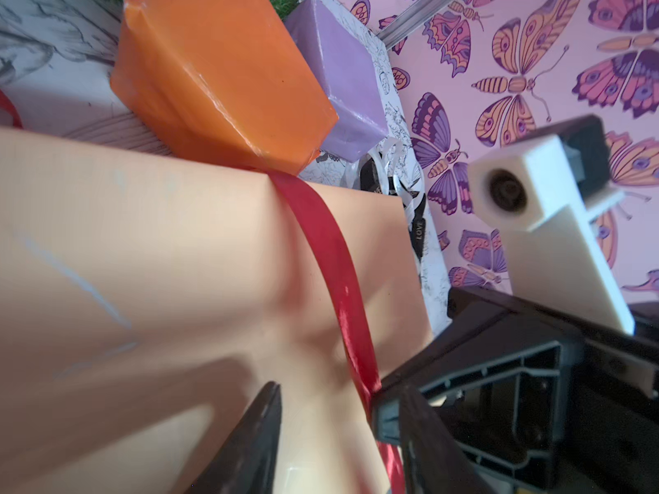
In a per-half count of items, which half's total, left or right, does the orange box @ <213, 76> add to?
Left
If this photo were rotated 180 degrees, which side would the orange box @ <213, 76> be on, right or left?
Right
